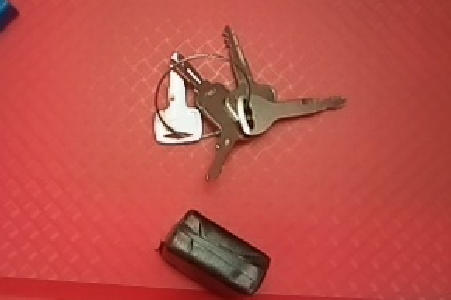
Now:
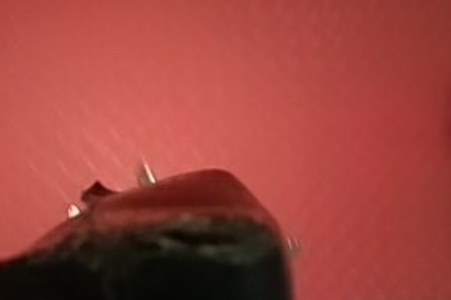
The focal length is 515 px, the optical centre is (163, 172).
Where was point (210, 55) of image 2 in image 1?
out of view
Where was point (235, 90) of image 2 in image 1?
out of view
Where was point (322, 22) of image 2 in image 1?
out of view
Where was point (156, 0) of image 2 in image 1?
out of view
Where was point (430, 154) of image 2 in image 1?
out of view
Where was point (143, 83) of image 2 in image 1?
out of view
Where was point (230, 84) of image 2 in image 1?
out of view
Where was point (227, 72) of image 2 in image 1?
out of view
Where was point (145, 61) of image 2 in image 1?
out of view
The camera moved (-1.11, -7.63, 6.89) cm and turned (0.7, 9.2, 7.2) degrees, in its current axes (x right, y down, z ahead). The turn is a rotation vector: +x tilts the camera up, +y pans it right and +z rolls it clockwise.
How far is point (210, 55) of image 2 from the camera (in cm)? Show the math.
Same point in image 1: out of view, so can't triangulate
Depth by eye ≈ 23.2 cm
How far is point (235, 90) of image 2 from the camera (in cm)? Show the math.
Same point in image 1: out of view, so can't triangulate
Depth by eye ≈ 23.1 cm
